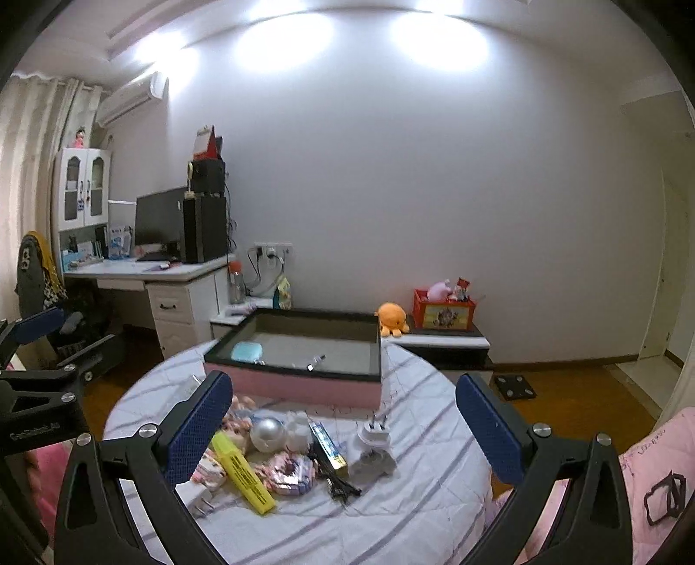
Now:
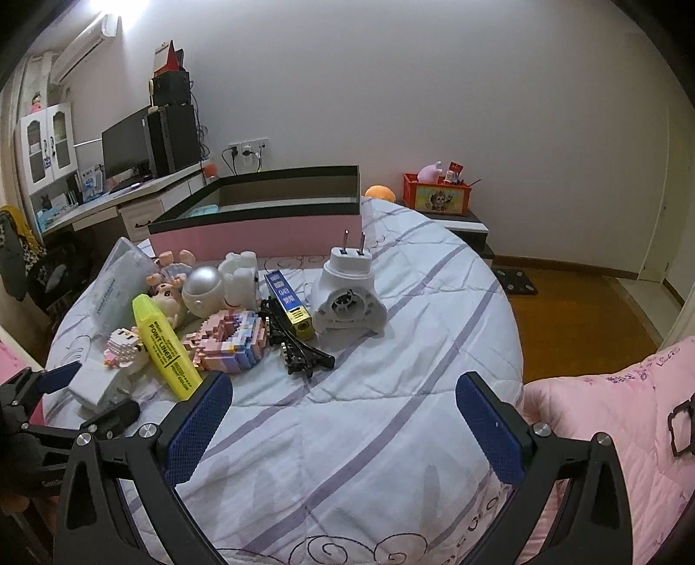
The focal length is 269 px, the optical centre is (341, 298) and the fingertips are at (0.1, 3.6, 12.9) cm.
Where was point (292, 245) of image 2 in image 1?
[327, 397]
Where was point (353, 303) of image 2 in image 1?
[373, 454]
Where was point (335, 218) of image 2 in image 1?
[362, 385]
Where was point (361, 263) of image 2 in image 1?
[383, 435]
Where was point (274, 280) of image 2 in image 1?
[318, 432]
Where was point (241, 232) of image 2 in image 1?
[287, 383]
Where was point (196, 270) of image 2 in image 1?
[259, 417]
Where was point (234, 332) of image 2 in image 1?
[294, 470]
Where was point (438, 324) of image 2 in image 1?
[429, 468]
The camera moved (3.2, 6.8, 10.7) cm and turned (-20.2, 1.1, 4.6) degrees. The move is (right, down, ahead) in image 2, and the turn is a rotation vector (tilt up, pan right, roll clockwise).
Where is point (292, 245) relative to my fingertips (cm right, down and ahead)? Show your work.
In image 1: (327, 397)
Lens distortion: too large to triangulate
Estimated depth ≈ 28.8 cm
Right of the camera ≈ -5.4 cm
Down from the camera ≈ -5.7 cm
Offset = (right, down, depth) - fingertips = (-5.4, -5.7, 28.8) - (0.1, 3.6, 12.9) = (-5.5, -9.3, 15.9) cm
Would the fingertips close on that exact spot? no
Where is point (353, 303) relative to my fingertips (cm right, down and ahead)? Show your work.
In image 1: (373, 454)
Lens distortion: too large to triangulate
Estimated depth ≈ 19.1 cm
Right of the camera = (x - centre x) × depth / focal length = (353 - 341) × 19.1 / 269 = 0.9 cm
Down from the camera = (y - centre y) × depth / focal length = (303 - 298) × 19.1 / 269 = 0.4 cm
Offset = (right, down, depth) - fingertips = (0.9, 0.4, 19.1) - (0.1, 3.6, 12.9) = (0.8, -3.2, 6.2) cm
Would the fingertips close on that exact spot? no
